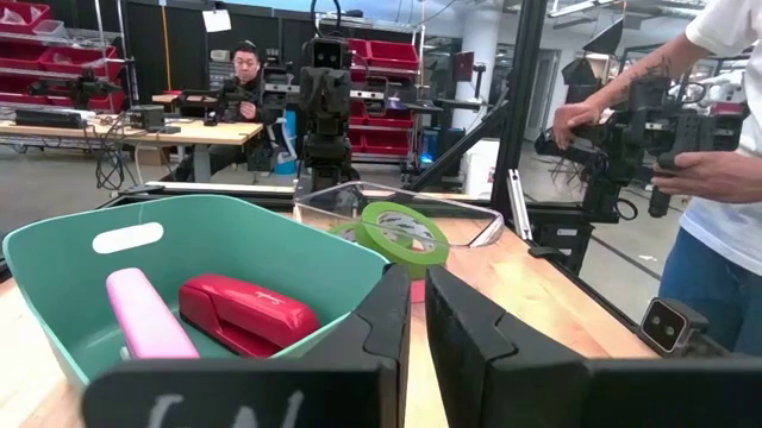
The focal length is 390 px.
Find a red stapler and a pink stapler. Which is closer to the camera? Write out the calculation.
Red stapler: pixel (244, 315), depth: about 33.5 cm
Pink stapler: pixel (150, 315), depth: about 27.9 cm
Compare the depths: 27.9 < 33.5
Closer: pink stapler
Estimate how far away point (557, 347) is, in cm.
6.2
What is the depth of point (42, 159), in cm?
401.1
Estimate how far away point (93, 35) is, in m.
4.510
